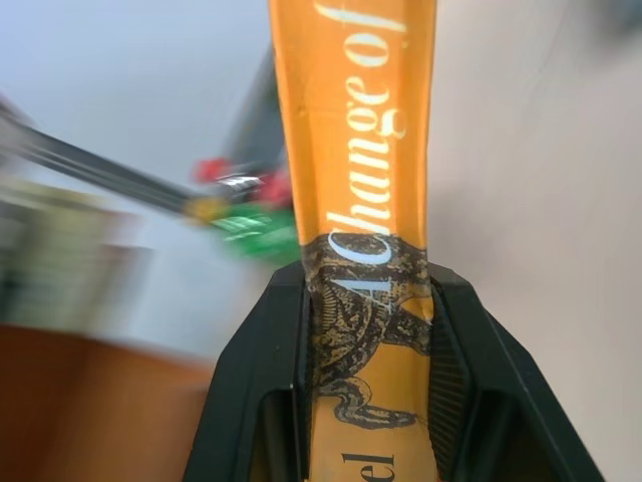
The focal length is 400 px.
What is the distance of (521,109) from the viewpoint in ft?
0.981

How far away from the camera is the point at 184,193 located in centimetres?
72.5

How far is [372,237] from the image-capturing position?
0.073 meters

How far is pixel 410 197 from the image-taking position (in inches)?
2.84

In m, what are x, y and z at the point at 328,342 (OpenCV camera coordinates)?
(0.001, 0.019, 0.075)

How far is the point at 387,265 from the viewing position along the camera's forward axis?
7.2cm

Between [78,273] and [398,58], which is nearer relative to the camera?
[398,58]

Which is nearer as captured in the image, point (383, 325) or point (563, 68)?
point (383, 325)

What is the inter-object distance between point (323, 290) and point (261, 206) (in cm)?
32.9

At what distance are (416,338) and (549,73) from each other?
0.977ft

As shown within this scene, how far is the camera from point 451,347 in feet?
0.214

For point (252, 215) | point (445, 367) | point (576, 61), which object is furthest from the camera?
point (252, 215)

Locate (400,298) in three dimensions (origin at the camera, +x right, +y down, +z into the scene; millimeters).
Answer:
(14, 10, 72)

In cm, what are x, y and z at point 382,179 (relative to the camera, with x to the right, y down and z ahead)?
(1.1, -1.2, 7.2)

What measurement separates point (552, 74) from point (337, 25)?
0.286 m

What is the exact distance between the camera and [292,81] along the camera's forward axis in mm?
71

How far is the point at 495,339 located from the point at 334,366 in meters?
0.029

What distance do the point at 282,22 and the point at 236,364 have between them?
2.30 inches

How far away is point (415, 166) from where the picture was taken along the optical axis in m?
0.072

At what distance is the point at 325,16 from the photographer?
0.222 ft

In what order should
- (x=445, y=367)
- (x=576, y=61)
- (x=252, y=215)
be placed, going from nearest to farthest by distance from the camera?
(x=445, y=367) → (x=576, y=61) → (x=252, y=215)

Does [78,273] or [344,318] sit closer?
[344,318]

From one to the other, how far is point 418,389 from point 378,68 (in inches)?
2.32
